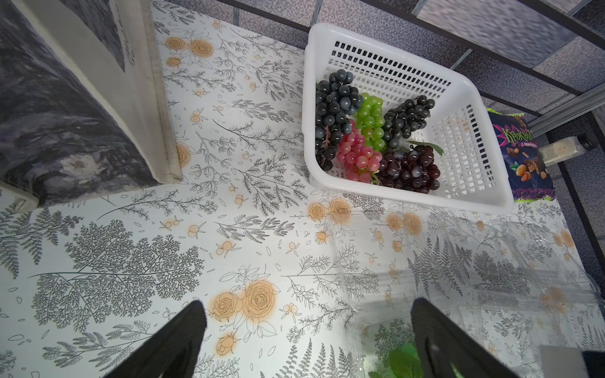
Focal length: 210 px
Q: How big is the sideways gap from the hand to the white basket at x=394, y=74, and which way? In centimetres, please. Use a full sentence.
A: The left/right gap between the gripper fingers and the white basket at x=394, y=74 measures 16.7 cm right.
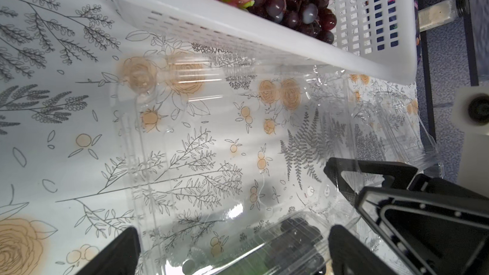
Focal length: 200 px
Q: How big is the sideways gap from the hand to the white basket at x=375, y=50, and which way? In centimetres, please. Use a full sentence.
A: The left/right gap between the gripper fingers and the white basket at x=375, y=50 measures 18.9 cm right.
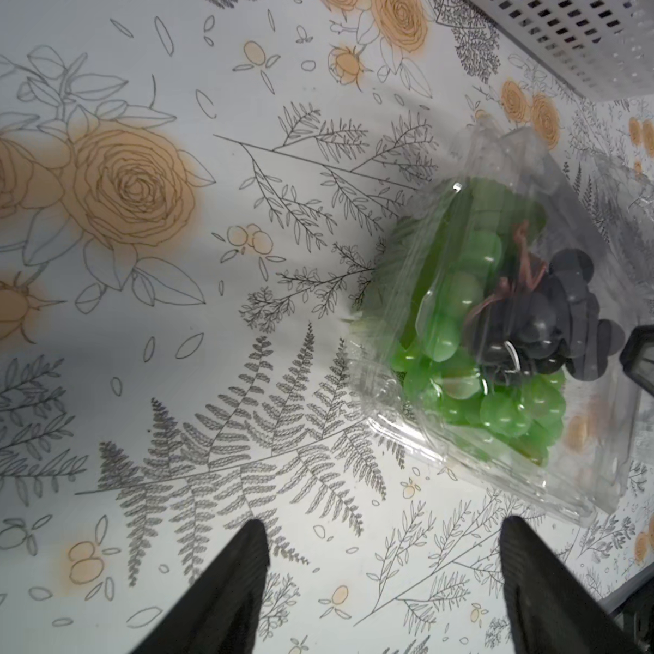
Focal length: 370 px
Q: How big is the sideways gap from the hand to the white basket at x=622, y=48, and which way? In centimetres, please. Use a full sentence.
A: The left/right gap between the gripper fingers and the white basket at x=622, y=48 measures 16.3 cm right.
